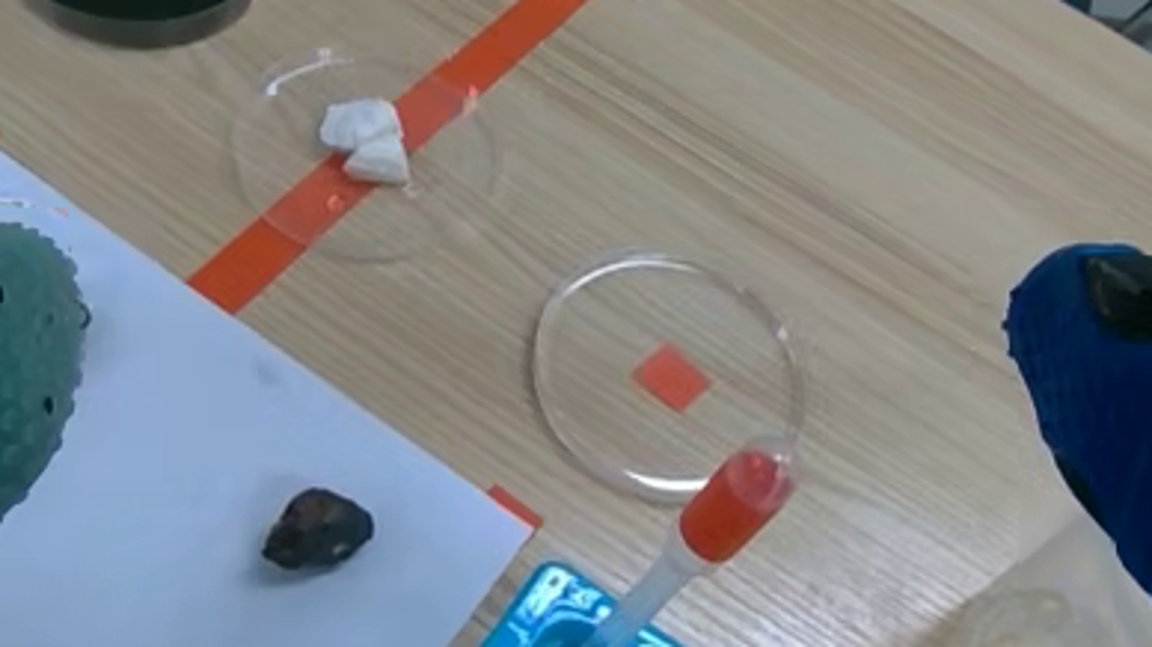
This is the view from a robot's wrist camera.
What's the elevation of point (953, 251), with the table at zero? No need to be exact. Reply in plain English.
It's 0 cm up.
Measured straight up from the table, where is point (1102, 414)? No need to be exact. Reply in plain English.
It's 25 cm up.
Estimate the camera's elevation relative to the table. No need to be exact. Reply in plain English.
The camera is at 32 cm.
